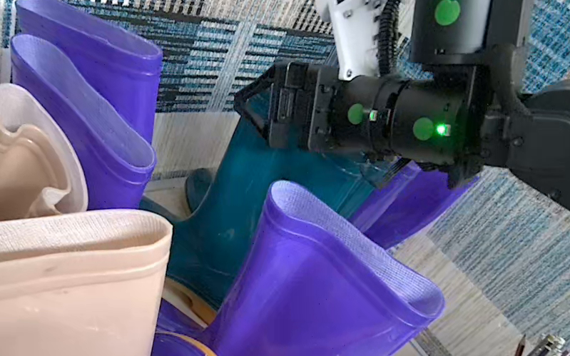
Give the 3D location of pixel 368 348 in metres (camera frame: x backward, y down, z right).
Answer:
(-0.397, 0.133, 0.067)

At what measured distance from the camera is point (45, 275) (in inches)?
8.42

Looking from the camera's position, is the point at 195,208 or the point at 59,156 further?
the point at 195,208

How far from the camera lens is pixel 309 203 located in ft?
1.346

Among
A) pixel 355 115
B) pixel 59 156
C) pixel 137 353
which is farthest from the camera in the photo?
pixel 355 115

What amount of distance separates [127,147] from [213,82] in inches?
17.42

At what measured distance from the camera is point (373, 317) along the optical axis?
388 mm

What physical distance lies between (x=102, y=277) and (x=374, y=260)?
0.232 meters

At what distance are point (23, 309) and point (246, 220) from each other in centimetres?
40.0

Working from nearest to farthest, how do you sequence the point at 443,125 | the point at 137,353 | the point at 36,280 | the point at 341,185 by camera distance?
the point at 36,280 < the point at 137,353 < the point at 443,125 < the point at 341,185

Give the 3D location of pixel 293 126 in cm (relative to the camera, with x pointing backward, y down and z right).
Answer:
(-42.6, -3.9, 0.3)

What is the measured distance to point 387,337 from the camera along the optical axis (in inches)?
15.28

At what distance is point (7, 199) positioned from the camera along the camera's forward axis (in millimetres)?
351

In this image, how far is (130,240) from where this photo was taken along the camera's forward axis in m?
0.242

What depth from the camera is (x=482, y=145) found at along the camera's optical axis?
0.364 m

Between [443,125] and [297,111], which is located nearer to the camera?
[443,125]

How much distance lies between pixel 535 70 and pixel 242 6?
0.409 metres

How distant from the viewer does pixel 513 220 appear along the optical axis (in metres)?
0.775

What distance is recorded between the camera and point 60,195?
29.2cm

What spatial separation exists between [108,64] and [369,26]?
8.60 inches

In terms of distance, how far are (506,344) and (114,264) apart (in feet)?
2.409

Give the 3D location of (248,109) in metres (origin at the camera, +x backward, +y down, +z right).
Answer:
(-0.469, -0.059, -0.038)

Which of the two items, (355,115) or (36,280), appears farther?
(355,115)
